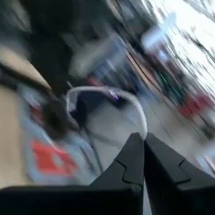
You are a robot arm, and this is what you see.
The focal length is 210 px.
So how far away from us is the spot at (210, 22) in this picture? Roughly 357.5 cm.
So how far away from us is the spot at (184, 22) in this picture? Roughly 377.4 cm.
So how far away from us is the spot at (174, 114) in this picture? Roughly 396.2 cm.
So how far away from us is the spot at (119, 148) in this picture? Roughly 268.5 cm.
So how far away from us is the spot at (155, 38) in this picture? Roughly 393.5 cm.
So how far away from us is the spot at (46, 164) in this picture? Roughly 43.7 cm.
